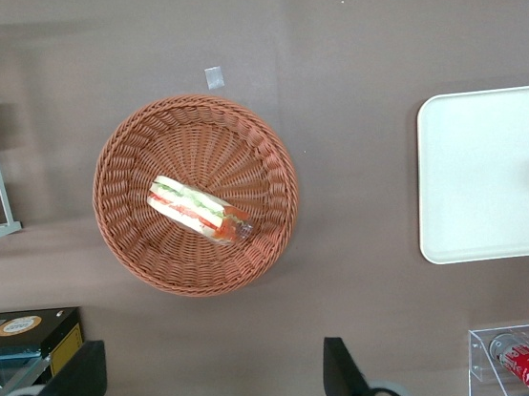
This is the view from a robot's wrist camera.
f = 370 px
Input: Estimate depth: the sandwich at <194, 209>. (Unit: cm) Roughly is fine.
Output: 49 centimeters
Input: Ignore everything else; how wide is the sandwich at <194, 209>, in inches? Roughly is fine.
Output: 2 inches
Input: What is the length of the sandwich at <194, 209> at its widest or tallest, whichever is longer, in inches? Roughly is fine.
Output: 6 inches
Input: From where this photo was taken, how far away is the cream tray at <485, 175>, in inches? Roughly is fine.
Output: 23 inches
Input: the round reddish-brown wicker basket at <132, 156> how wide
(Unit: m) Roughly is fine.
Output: 0.30 meters
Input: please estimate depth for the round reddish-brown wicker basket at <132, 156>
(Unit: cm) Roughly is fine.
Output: 56 centimeters
